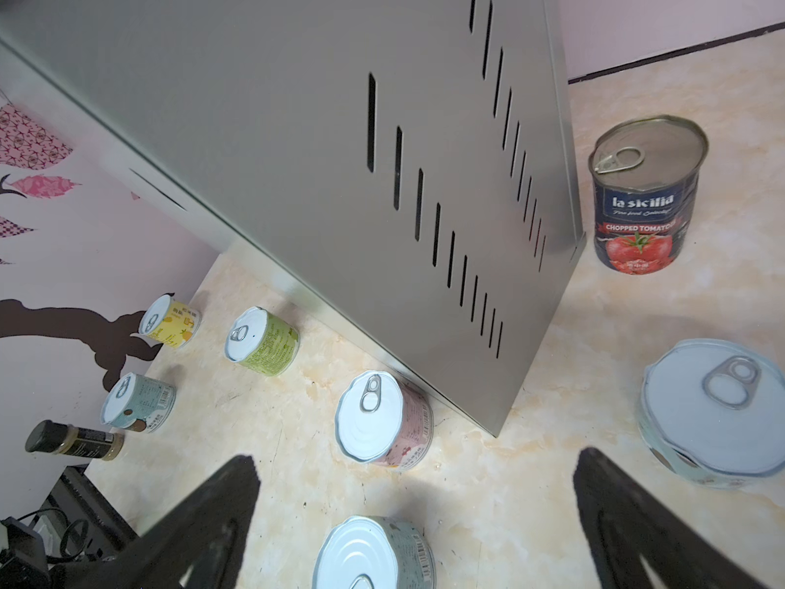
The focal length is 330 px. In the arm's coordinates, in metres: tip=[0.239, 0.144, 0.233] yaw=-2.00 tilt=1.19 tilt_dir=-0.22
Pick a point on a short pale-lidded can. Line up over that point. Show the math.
Short pale-lidded can: pixel (723, 418)
Spot straight below the gripper: (544, 523)
Error right in the image ≈ 0.120 m
Error up in the image ≈ 0.038 m
Image right, in the arm's axes = (cos(yaw), sin(yaw)) = (cos(-2.00), sin(-2.00)) = (-0.416, -0.909)
Image up, in the arm's axes = (-sin(yaw), cos(yaw)) = (0.909, -0.416)
Move = error right × image right + error up × image up = 0.120 × (-0.416, -0.909) + 0.038 × (0.909, -0.416) = (-0.015, -0.125) m
Goal = tip + move = (0.239, 0.144) + (-0.015, -0.125) = (0.224, 0.019) m
Length of the move = √((-0.015)² + (-0.125)²) = 0.126 m
Lined up before moving (within 0.02 m)? 0.126 ≥ 0.02, so no
